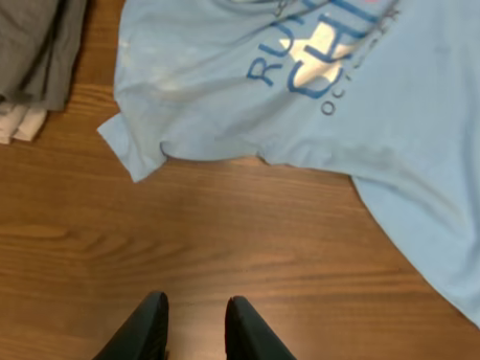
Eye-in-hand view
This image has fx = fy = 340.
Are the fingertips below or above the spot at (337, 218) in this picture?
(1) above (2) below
2
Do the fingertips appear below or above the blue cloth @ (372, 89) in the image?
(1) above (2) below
2
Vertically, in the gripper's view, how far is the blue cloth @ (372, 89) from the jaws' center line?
1.2 cm up.
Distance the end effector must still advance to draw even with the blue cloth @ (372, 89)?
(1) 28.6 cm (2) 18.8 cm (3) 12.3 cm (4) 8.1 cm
1
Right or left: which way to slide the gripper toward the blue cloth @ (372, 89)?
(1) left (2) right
2
